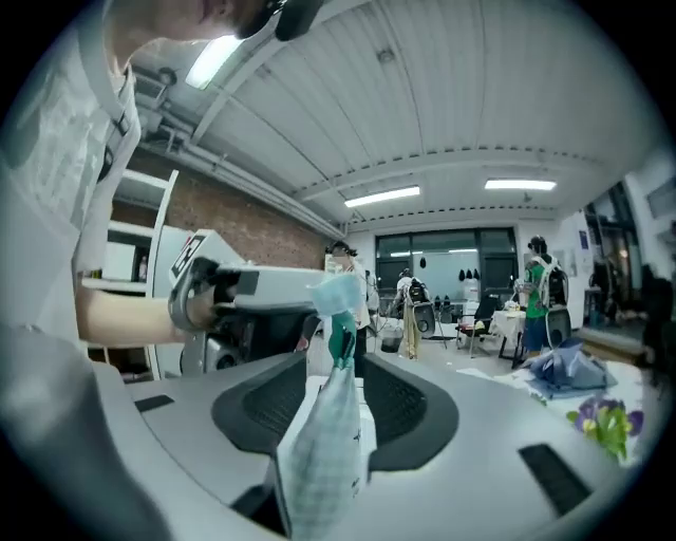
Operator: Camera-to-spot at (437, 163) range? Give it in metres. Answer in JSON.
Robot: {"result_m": 1.59}
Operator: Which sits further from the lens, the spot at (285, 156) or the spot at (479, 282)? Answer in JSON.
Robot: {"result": "spot at (479, 282)"}
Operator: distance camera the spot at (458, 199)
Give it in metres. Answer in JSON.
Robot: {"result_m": 2.50}
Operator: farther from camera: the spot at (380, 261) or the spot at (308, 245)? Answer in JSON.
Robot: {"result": "spot at (380, 261)"}
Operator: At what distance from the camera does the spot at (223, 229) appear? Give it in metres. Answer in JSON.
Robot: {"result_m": 1.93}
